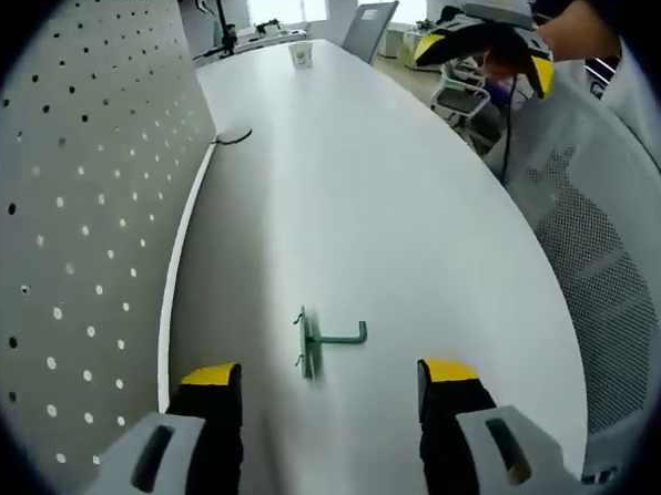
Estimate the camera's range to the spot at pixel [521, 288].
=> 14.9 cm
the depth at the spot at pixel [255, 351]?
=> 14.0 cm
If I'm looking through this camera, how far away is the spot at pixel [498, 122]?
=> 124.7 cm
